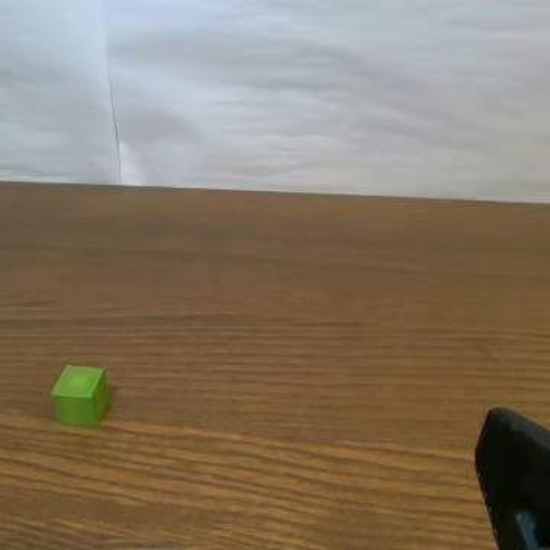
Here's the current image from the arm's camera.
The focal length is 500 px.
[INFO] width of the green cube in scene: 3.3 centimeters
